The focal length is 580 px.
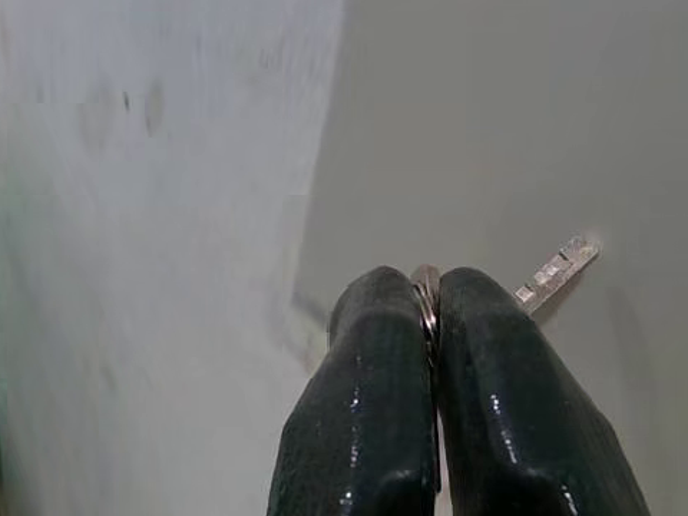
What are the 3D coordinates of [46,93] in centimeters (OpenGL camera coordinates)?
(-24.0, 13.2, -47.5)

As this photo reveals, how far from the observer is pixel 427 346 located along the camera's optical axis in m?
0.085

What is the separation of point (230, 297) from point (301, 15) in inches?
4.55

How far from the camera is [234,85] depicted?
228 millimetres

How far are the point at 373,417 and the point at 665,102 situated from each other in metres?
0.078

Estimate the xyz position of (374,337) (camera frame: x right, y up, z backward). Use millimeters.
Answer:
(4, -10, -72)

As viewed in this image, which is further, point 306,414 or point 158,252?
point 158,252

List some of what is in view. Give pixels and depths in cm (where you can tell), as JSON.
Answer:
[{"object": "silver key", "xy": [555, 267], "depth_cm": 11.8}, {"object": "key ring", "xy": [423, 295]}]

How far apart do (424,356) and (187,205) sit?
22.0cm

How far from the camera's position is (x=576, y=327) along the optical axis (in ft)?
0.377

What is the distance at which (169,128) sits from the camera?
0.281 m

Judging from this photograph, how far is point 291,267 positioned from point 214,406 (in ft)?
0.314

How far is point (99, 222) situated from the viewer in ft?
1.263

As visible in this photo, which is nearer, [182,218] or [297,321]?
[297,321]

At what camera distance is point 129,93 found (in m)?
0.322

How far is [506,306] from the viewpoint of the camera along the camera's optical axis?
0.264 feet

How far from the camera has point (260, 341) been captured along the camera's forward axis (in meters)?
0.227
